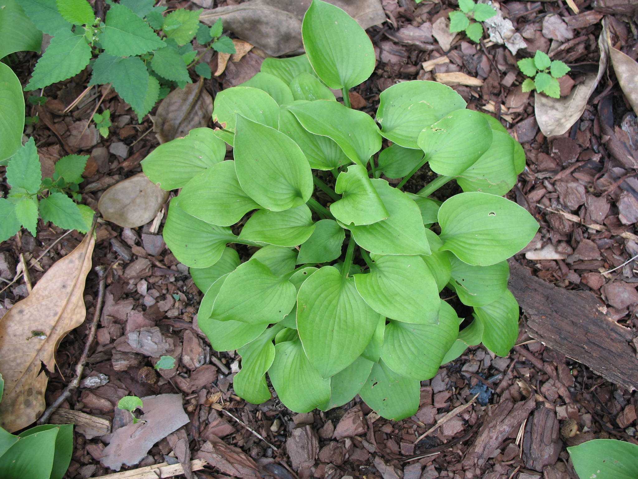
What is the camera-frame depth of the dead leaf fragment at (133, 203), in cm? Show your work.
Opposite edges: (143, 172), (107, 220)
Physical span across the line of sight ≈ 6.3 cm
Apparent span = √((143 − 107)² + (220 − 172)²) = 60 px
Focal length ≈ 660 px
Distance from the camera = focal length × physical span ÷ apparent span = 660 × 6.3 ÷ 60 = 69.3 cm
